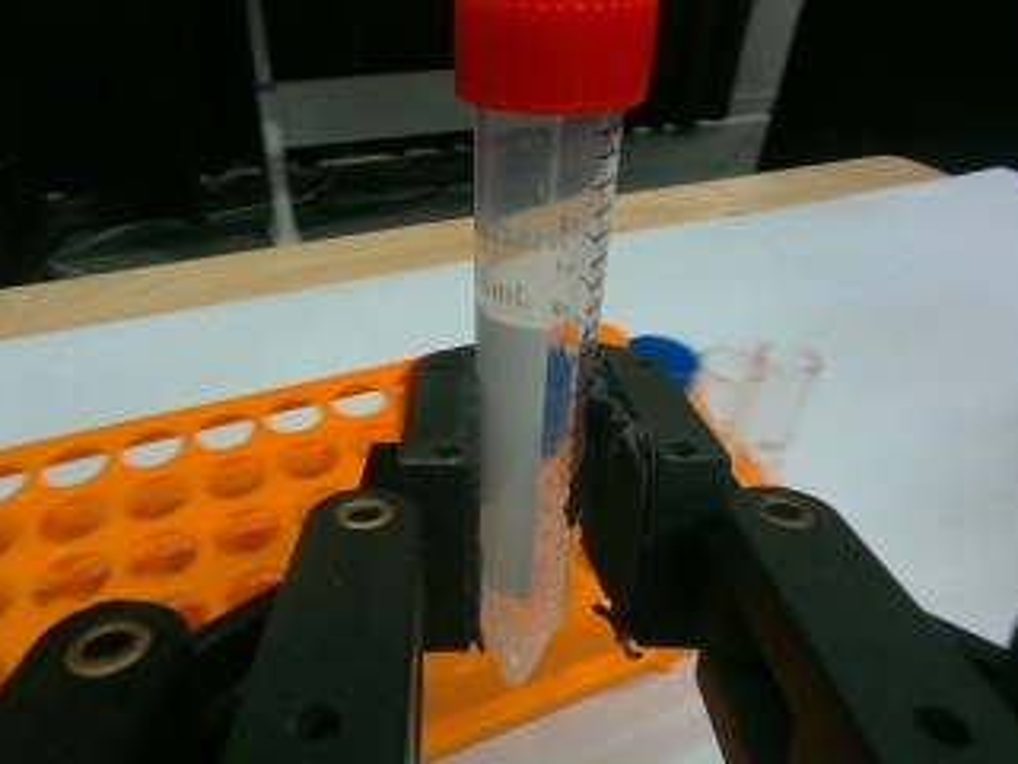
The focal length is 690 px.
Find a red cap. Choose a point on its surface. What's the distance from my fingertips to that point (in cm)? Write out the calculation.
Where the fingertips would meet: at (531, 423), depth ≈ 11.2 cm
Red cap: at (555, 55), depth ≈ 6.1 cm
Ahead = object depth − fingertip depth = 6.1 − 11.2 = -5.1 cm
Right of the fingertips ≈ -0.3 cm
Down from the fingertips ≈ -3.6 cm
Total distance = √(ahead² + right² + down²) = √((-5.1)² + (-0.3)² + (-3.6)²) = 6.2 cm
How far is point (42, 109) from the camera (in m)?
1.645
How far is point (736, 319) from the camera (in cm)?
37.8
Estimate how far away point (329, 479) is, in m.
0.210
